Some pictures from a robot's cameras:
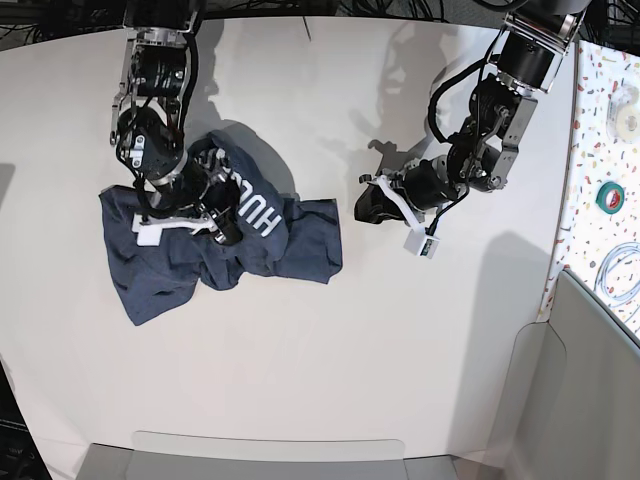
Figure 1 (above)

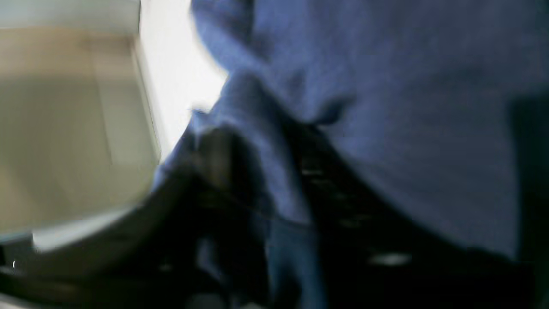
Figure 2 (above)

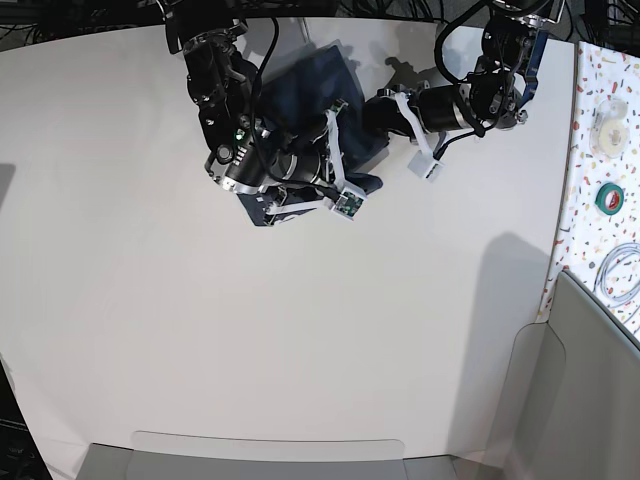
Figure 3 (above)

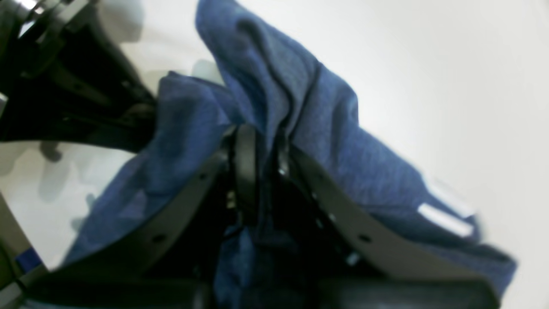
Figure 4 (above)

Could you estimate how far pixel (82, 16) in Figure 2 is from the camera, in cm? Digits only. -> 50.1
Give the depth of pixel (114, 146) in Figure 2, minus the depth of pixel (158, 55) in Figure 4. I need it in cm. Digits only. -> 37.9
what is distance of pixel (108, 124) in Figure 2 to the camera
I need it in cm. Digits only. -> 54.7
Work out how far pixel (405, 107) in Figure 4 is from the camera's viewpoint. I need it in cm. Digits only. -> 15.8
